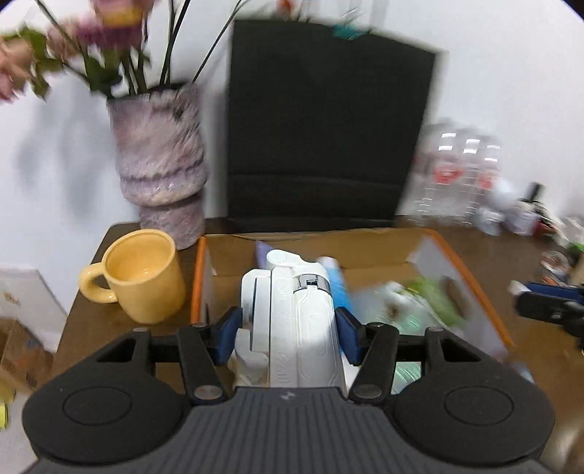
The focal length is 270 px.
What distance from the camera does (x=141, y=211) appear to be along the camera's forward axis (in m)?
0.351

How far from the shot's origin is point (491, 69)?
0.326 metres

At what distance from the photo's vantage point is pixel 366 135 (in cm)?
30.1

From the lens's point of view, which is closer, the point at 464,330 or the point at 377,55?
the point at 377,55

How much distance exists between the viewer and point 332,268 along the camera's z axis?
35.0cm

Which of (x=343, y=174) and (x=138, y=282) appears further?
(x=343, y=174)

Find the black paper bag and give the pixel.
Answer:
[321,128]

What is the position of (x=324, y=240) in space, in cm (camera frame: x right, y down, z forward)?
(4.4, -0.8, 34.8)

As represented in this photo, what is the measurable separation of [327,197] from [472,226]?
0.408 meters

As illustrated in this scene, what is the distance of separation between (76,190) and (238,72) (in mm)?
392

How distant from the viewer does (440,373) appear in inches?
2.38

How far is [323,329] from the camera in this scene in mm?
124

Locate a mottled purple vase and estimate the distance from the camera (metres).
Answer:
(161, 160), 0.283 metres

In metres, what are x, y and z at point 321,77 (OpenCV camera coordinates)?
(0.034, -0.183, 0.255)

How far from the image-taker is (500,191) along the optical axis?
1.488 feet

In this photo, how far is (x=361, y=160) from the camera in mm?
323

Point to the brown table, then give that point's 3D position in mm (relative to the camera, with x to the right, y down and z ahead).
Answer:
[91,321], at (-256, 97, 275)

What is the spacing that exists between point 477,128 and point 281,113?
38.4 centimetres

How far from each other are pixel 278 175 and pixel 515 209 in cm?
62.5

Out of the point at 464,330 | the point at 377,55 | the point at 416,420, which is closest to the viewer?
the point at 416,420
